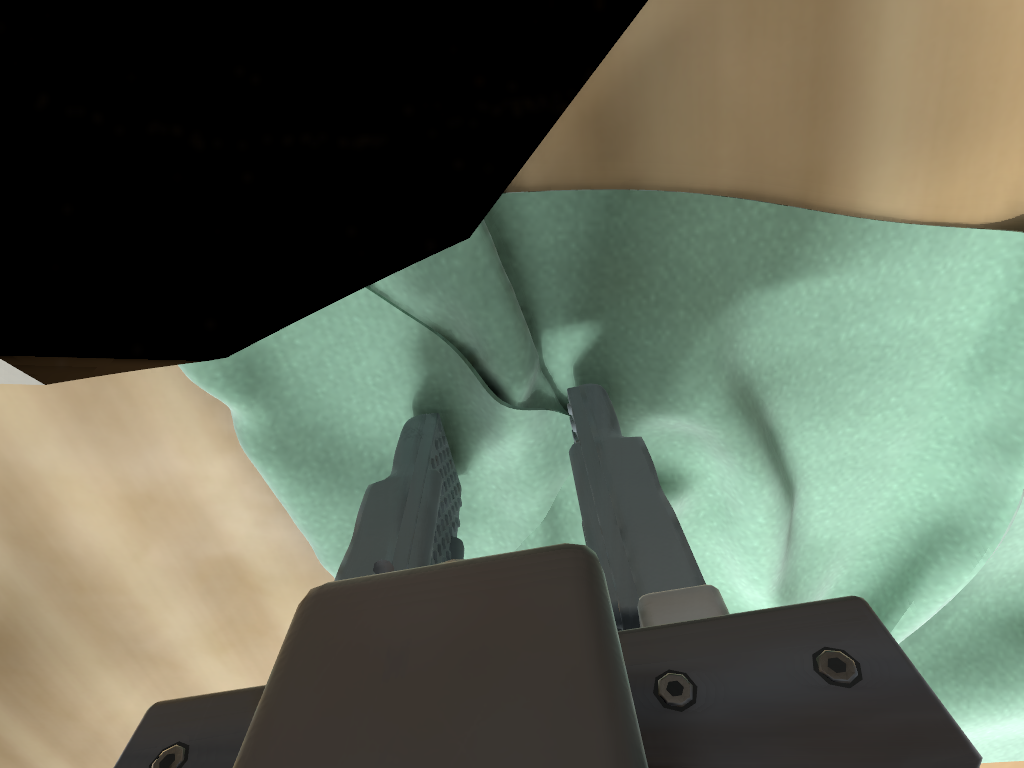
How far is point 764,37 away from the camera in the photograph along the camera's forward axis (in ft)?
0.392

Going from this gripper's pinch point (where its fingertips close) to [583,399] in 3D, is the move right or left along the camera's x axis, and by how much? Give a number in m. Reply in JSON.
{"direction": "right", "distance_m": 0.019}

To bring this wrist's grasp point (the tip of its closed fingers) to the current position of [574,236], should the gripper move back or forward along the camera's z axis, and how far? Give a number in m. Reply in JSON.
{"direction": "back", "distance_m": 0.021}

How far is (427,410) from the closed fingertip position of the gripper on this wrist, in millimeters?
26

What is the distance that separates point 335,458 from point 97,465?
75 millimetres

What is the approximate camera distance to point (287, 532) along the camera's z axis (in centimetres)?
17.9

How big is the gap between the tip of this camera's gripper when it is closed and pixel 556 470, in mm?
17

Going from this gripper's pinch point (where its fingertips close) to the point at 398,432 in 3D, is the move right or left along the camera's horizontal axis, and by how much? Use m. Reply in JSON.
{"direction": "left", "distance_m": 0.033}

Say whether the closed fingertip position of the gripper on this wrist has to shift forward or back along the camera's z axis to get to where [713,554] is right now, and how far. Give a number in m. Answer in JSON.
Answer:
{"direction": "forward", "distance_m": 0.028}

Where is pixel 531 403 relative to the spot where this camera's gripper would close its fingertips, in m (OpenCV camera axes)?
(0.005, -0.011, -0.009)

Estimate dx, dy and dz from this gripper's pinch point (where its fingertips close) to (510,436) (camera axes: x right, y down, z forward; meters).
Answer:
(0.000, -0.002, -0.008)

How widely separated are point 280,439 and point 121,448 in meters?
0.053

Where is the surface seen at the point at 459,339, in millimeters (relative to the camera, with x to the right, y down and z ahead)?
(-14, -12, 143)

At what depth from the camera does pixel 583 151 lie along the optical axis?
0.423 ft

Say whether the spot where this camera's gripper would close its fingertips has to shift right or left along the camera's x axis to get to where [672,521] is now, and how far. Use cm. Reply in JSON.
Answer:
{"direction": "right", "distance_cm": 2.9}

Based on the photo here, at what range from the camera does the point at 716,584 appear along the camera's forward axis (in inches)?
7.58

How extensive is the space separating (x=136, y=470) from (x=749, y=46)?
7.93 inches

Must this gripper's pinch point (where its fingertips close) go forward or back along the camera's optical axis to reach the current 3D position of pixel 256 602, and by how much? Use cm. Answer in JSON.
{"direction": "forward", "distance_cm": 3.5}

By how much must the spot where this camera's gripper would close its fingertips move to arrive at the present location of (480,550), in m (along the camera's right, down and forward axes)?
(-0.010, 0.039, 0.023)

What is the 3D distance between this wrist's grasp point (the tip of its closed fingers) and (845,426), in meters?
0.102
